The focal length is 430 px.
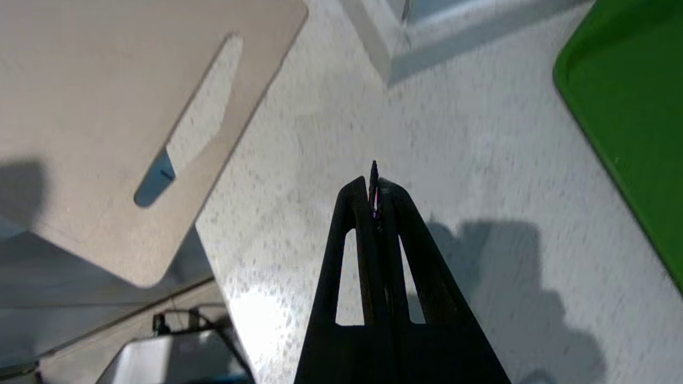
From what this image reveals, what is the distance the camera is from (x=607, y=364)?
0.274 meters

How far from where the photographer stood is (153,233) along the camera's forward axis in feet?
0.974

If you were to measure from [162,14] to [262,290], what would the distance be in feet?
0.738

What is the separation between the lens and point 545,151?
12.23 inches

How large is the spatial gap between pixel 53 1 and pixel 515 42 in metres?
0.357

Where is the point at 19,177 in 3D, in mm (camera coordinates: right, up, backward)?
(-233, 11, -304)

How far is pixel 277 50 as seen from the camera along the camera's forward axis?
12.88 inches

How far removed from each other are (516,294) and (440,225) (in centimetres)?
6.8

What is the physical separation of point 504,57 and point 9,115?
0.371 m

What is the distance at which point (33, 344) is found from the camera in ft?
2.913

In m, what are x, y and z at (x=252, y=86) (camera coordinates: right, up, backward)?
(-0.066, 0.078, -0.320)

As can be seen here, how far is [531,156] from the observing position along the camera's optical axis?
310mm

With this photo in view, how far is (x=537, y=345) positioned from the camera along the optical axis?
278mm

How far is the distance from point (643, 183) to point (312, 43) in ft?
0.838

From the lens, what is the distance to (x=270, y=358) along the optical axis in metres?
0.283

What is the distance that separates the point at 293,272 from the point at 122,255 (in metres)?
0.120

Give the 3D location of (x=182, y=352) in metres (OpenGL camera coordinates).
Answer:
(-0.333, -0.336, -0.880)

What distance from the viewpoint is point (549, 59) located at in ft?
1.069
